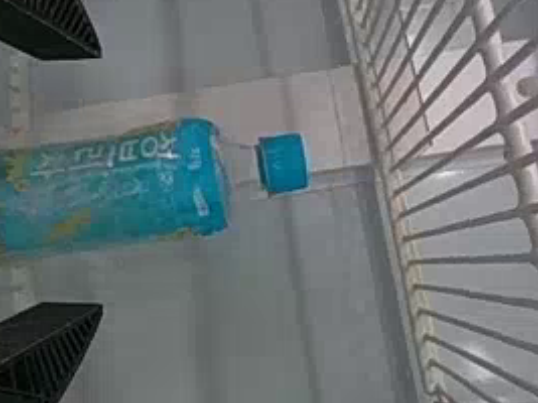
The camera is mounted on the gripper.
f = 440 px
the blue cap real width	1.1 inches.
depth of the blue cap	9.0 inches.
